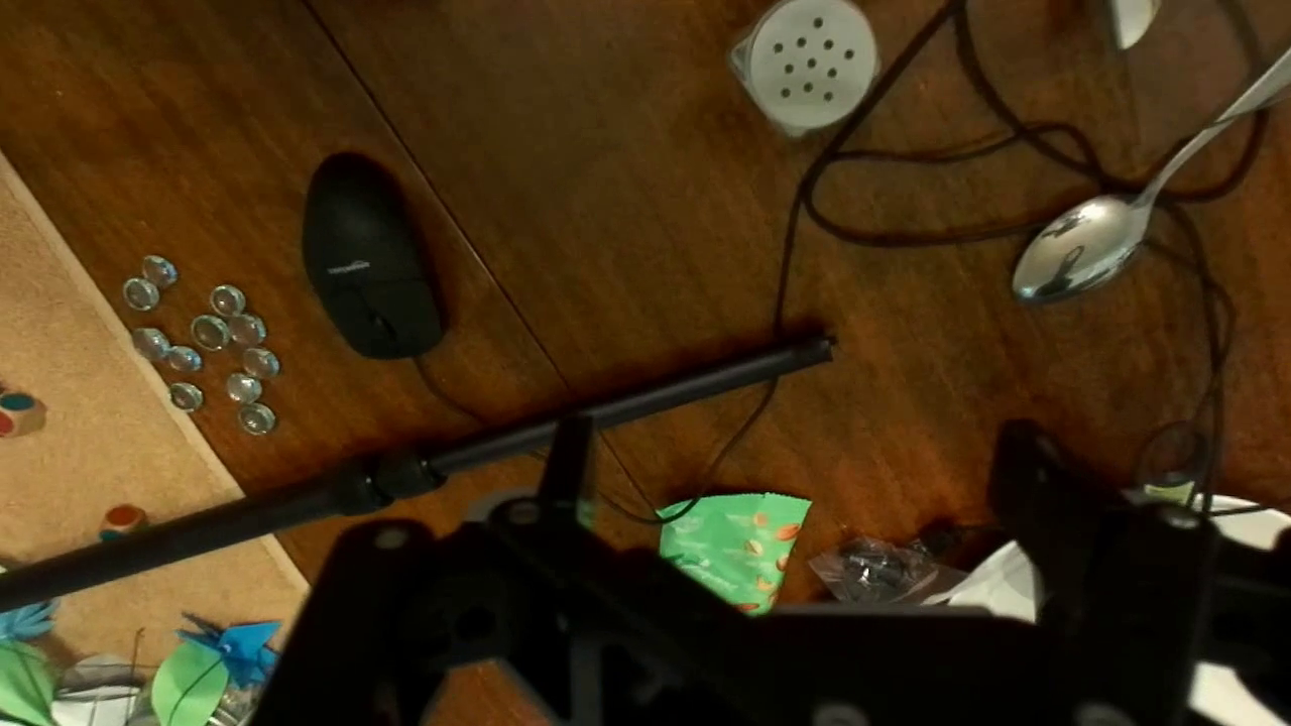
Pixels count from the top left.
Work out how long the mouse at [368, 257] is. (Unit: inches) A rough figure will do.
4 inches

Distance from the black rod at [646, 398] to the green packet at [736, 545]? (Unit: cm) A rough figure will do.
11 centimetres

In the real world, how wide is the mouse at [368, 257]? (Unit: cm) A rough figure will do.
6 centimetres

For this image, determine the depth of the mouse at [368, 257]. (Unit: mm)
364 millimetres

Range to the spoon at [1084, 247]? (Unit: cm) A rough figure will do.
34 centimetres

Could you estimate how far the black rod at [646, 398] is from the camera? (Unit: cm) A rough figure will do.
38 centimetres

